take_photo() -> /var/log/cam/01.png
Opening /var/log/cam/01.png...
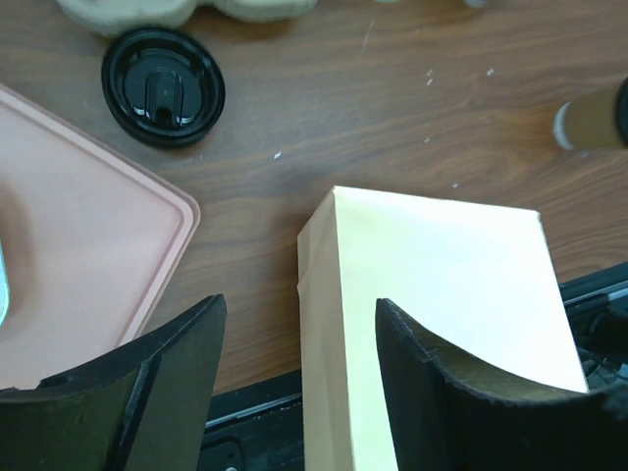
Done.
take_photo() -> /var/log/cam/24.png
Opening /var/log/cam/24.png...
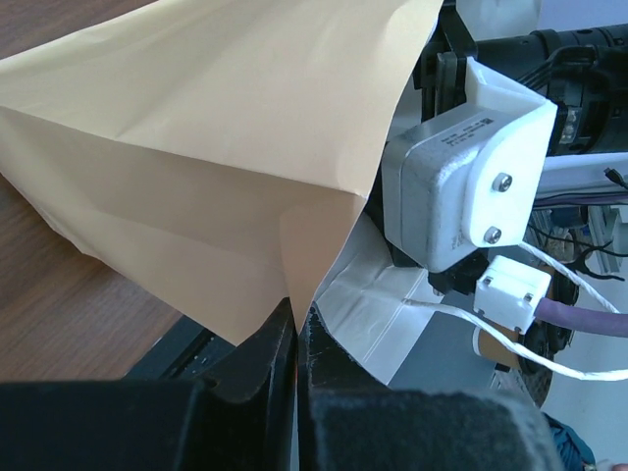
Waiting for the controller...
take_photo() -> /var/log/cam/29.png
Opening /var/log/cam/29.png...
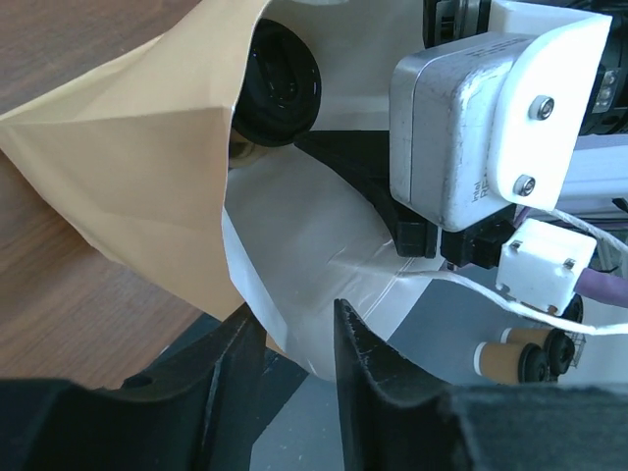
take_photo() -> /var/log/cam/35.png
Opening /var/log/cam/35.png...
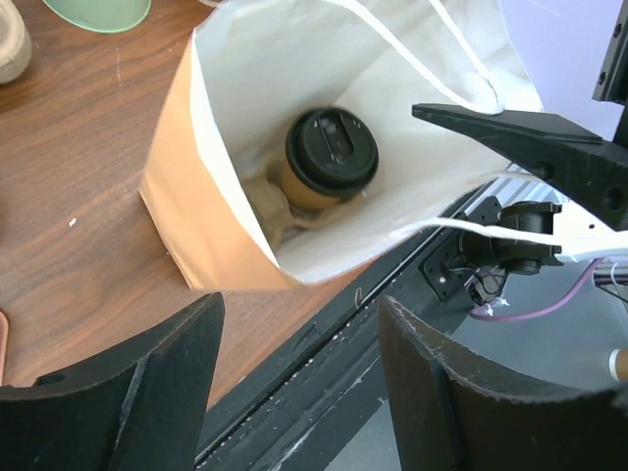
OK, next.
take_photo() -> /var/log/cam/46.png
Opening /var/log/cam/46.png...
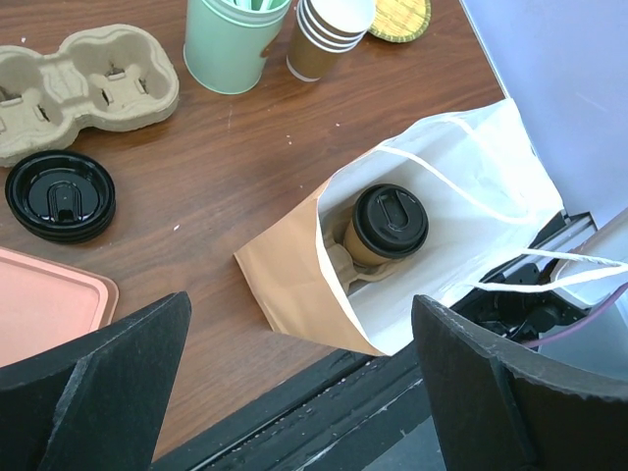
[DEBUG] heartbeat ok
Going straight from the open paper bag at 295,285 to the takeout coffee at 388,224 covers fourteen centimetres.
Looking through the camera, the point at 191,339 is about forty-four centimetres away.
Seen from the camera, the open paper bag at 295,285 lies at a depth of thirty-three centimetres.
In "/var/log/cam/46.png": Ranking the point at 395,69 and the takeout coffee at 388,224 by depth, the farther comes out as the point at 395,69.
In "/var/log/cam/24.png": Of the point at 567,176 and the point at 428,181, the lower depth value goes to the point at 428,181.
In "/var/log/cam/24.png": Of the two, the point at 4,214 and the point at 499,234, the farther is the point at 4,214.
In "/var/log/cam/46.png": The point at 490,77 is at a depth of seventy-two centimetres.
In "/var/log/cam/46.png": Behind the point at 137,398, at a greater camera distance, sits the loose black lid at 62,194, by twenty-eight centimetres.
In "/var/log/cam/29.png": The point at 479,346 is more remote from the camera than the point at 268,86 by forty-three centimetres.
